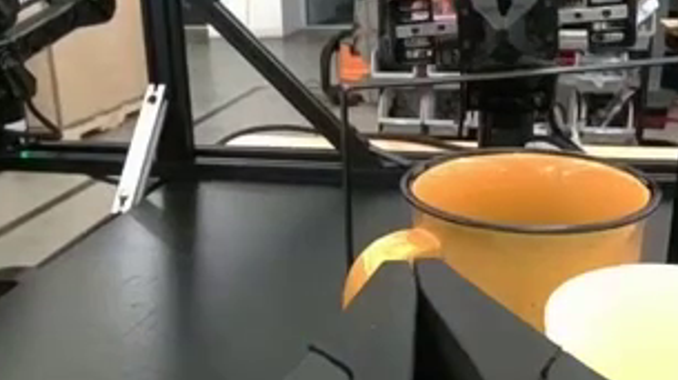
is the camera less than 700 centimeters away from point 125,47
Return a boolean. True
